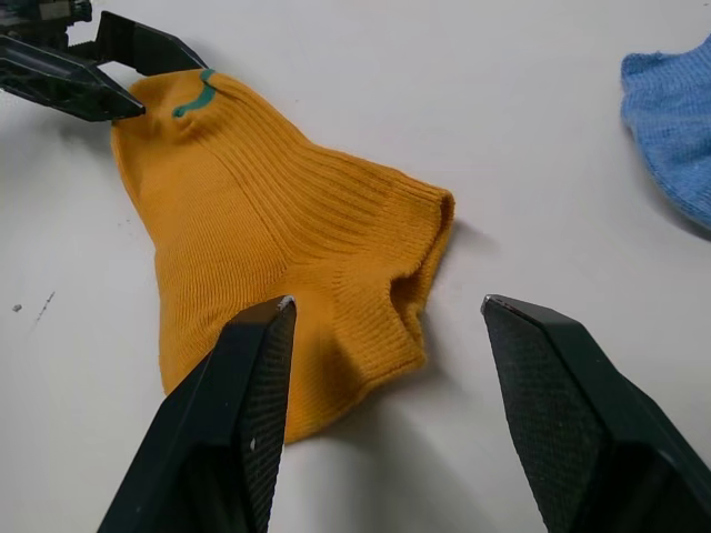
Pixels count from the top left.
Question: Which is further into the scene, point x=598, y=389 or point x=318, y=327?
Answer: Farther: point x=318, y=327

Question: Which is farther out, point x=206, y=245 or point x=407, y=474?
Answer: The more distant is point x=206, y=245.

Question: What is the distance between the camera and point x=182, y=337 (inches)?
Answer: Point x=182, y=337 sits about 5.7 in away.

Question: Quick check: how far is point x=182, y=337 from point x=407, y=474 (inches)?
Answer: That's roughly 3.4 in.

